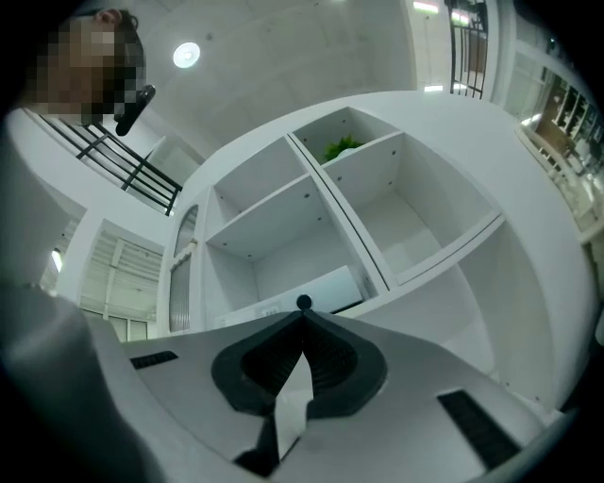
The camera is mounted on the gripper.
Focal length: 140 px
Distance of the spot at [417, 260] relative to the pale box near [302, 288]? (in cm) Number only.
36.9
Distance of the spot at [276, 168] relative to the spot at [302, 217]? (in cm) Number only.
29.9
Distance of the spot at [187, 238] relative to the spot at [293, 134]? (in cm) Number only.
56.6
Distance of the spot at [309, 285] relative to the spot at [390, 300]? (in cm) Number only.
12.3
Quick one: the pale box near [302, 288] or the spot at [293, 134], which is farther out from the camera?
spot at [293, 134]
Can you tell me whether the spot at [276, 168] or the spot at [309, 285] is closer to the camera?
spot at [309, 285]
